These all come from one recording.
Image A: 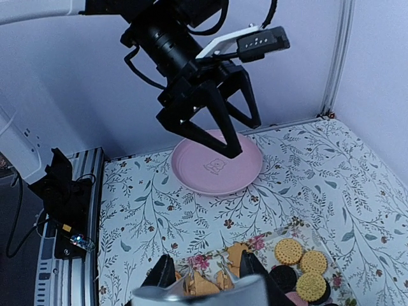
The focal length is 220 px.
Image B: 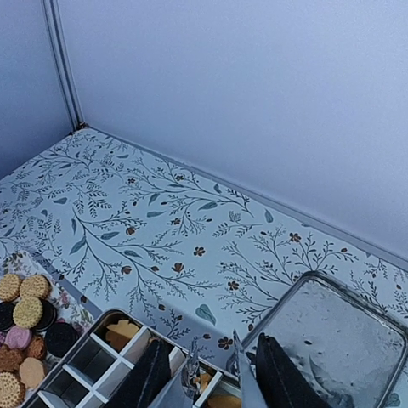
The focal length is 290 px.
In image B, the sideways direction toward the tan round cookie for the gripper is left.
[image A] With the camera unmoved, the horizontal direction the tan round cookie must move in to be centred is left.
